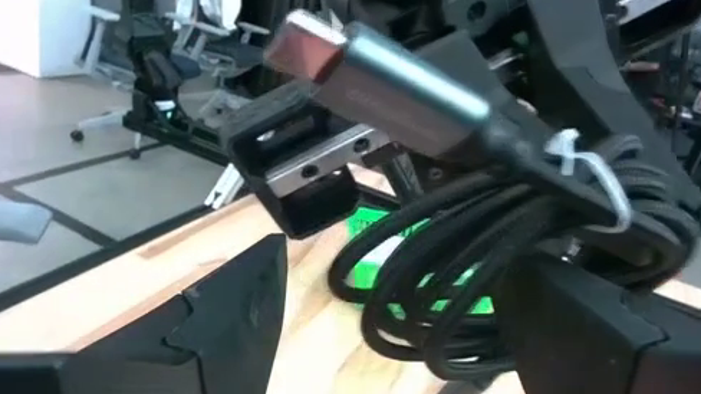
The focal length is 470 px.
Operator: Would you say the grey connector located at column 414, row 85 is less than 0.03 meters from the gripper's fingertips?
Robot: No
